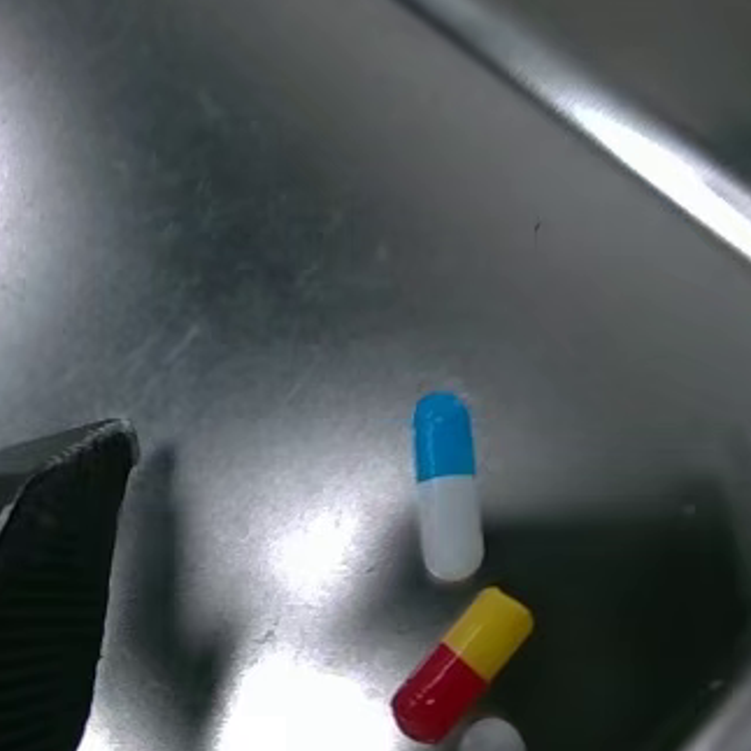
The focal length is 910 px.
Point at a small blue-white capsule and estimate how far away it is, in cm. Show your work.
Location: (449, 526)
Opposite edges: (438, 393), (455, 581)
Size in the image = √((455 − 438)² + (581 − 393)²) = 189 px
Physical size ≈ 2.3 cm
Distance = focal length × physical size ÷ size in the image = 910 × 2.3 ÷ 189 = 11.1 cm
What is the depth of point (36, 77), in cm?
13.0
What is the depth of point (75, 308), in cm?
12.0
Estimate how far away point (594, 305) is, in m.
0.116
